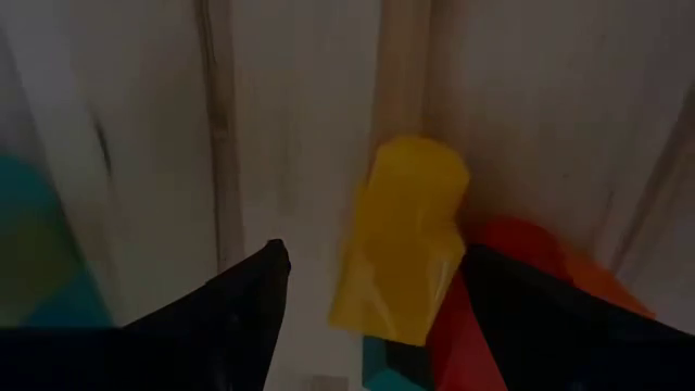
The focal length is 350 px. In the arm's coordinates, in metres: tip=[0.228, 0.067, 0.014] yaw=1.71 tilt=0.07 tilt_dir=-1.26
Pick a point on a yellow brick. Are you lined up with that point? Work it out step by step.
Yellow brick: at (400, 232)
Going straight down, the gripper lands at: (382, 259)
Offset right in the image ≈ 0.005 m
Offset up in the image ≈ 0.013 m
Image right, in the arm's axes = (cos(yaw), sin(yaw)) = (cos(1.71), sin(1.71)) = (-0.139, 0.990)
Image up, in the arm's axes = (-sin(yaw), cos(yaw)) = (-0.990, -0.139)
Move = offset right × image right + offset up × image up = 0.005 × (-0.139, 0.990) + 0.013 × (-0.990, -0.139) = (-0.014, 0.003) m
New position = tip + move = (0.228, 0.067) + (-0.014, 0.003) = (0.214, 0.070) m
Length of the move = √((-0.014)² + 0.003²) = 0.014 m
Lined up (within 0.02 m)? 0.014 < 0.02, so yes
